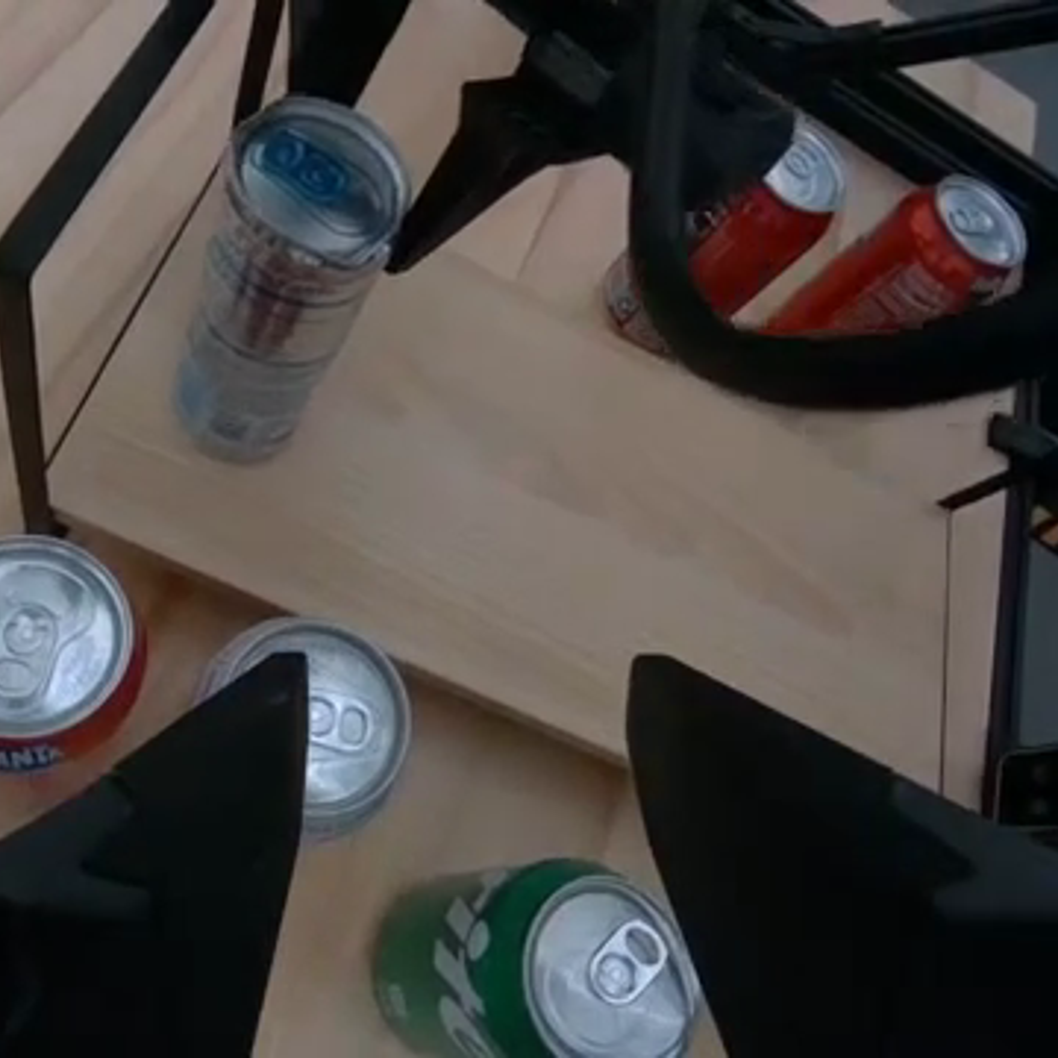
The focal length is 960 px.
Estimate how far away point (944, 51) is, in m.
0.606
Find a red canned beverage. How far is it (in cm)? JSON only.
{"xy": [19, 650], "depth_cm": 24.6}
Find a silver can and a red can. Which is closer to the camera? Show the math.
Silver can: at (301, 245), depth: about 25.4 cm
Red can: at (765, 230), depth: about 43.4 cm
Depths: 25.4 < 43.4
Closer: silver can
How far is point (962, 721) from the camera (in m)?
0.494
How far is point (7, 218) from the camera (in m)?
0.428
